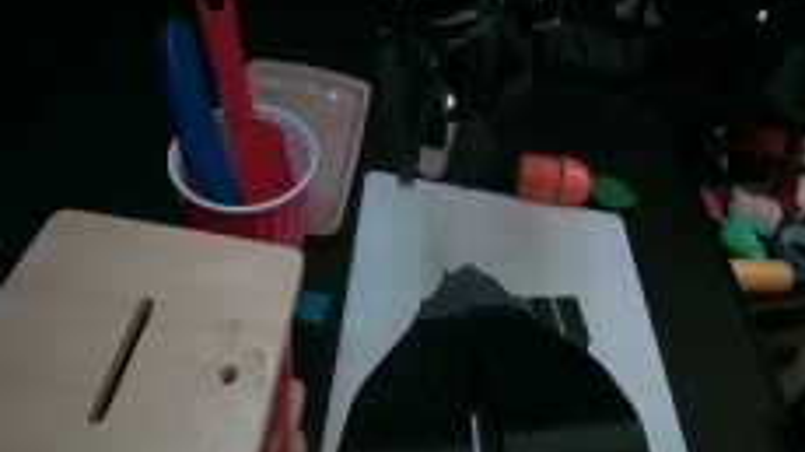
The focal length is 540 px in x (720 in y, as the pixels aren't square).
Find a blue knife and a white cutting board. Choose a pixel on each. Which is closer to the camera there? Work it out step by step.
Blue knife: at (204, 152), depth ~ 44.9 cm
White cutting board: at (421, 233), depth ~ 61.0 cm
Compare the depths: 44.9 < 61.0
Closer to the camera: blue knife
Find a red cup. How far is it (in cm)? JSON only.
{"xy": [285, 218], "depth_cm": 43.4}
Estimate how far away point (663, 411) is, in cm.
49.9
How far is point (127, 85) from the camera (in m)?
0.722
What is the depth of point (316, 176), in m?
0.655
